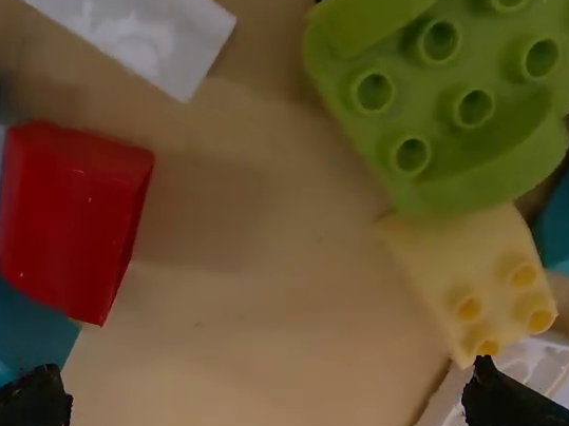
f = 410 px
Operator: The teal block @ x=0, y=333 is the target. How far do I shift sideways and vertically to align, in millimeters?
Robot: left 60 mm / up 12 mm
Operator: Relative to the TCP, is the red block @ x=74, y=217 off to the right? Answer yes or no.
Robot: no
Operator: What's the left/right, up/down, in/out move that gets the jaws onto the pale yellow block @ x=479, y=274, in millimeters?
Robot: right 57 mm / up 17 mm / forward 23 mm
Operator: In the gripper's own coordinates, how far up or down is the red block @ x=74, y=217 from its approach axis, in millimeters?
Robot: up 41 mm
